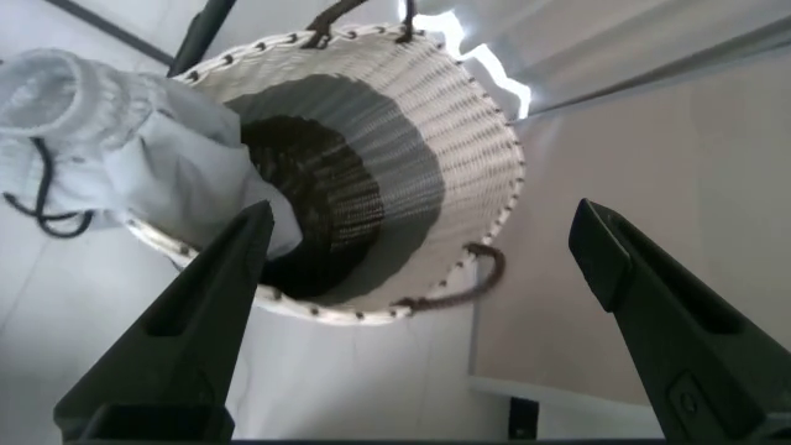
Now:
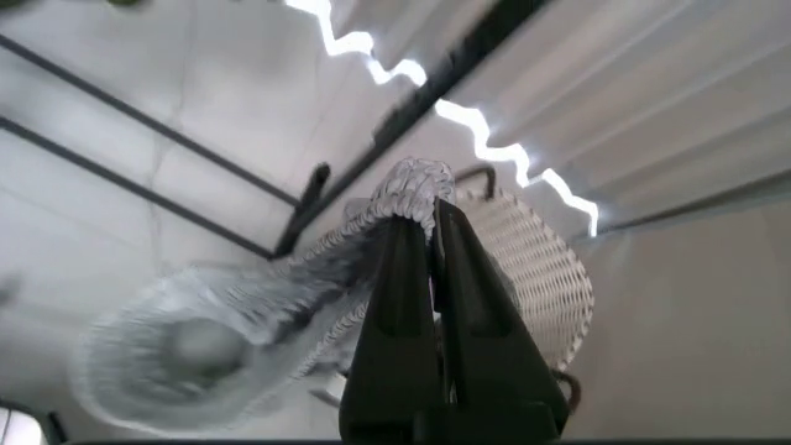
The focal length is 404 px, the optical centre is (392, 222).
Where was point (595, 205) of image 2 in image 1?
[527, 87]
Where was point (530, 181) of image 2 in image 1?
[462, 56]
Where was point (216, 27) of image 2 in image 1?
out of view
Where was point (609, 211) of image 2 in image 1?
[542, 93]
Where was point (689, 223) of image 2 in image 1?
[619, 100]
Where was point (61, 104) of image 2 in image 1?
out of view
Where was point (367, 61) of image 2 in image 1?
out of view
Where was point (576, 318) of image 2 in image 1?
[503, 191]
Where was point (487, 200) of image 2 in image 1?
[403, 45]
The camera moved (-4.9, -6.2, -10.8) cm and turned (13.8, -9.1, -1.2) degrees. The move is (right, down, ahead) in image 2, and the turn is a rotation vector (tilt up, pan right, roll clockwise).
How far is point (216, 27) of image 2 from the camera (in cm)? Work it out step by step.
In image 1: out of view, so can't triangulate
Depth by eye ≈ 99.3 cm
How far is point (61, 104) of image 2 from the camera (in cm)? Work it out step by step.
In image 1: out of view, so can't triangulate
Depth by eye ≈ 77.7 cm
